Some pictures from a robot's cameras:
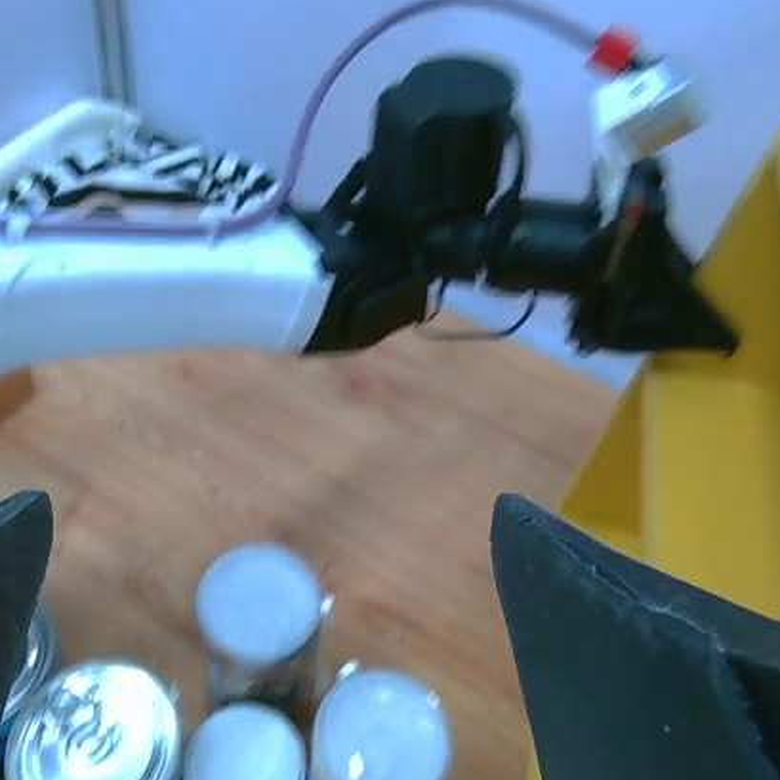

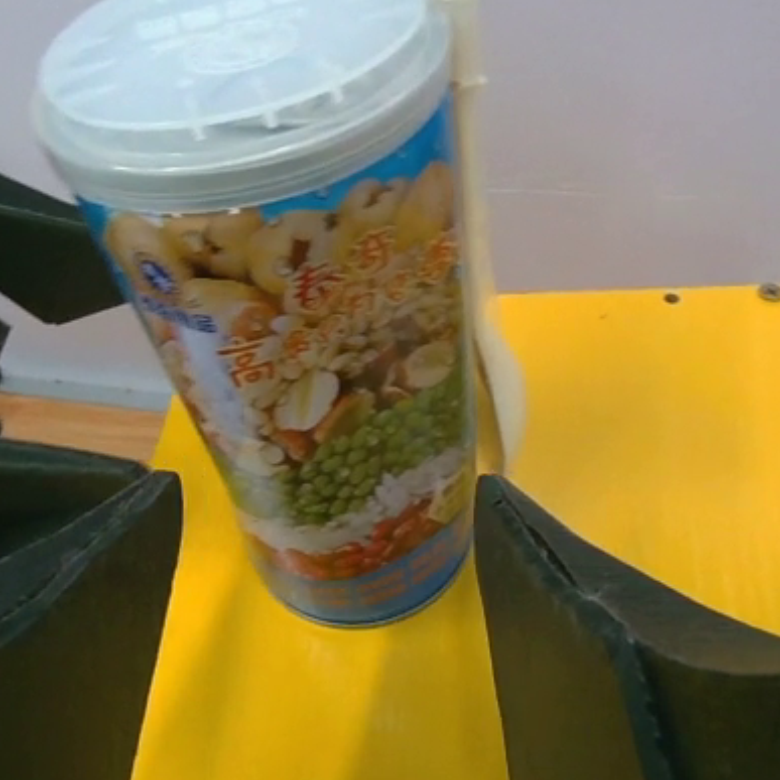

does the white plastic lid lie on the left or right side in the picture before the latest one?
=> left
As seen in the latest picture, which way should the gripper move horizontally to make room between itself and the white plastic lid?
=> right
